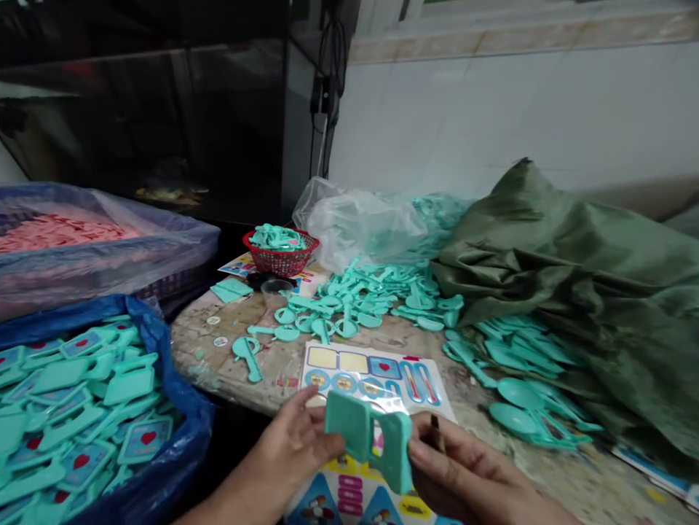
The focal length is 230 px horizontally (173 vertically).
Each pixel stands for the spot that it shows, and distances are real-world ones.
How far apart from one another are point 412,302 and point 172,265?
0.595 m

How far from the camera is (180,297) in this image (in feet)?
2.367

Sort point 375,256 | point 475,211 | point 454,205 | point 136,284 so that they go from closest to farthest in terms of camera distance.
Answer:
point 136,284
point 375,256
point 475,211
point 454,205

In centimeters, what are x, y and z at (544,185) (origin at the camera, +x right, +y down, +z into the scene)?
(51.0, -28.0, 81.1)

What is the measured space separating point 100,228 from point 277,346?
0.966 meters

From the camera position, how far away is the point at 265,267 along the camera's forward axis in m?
0.533

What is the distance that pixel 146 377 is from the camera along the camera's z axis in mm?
259

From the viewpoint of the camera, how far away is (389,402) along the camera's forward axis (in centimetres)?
34.1

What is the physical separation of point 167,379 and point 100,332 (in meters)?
0.186

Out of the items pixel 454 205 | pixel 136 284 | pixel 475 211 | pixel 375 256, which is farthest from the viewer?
pixel 454 205

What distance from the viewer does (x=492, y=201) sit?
0.816m

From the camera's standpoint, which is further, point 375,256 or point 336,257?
point 375,256

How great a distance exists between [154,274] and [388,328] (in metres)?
0.546

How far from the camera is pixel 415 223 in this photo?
27.35 inches

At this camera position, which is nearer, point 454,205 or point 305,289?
point 305,289

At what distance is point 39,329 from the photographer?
9.85 inches

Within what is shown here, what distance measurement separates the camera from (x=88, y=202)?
0.661 meters

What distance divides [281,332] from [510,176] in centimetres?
90.0

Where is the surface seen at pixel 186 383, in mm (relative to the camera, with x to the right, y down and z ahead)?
(-219, 222, 259)

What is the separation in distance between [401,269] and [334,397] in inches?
19.00

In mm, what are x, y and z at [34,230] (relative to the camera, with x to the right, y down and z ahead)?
(-1119, -159, 553)

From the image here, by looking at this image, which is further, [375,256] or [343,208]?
[375,256]

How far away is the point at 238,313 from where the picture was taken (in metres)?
0.431
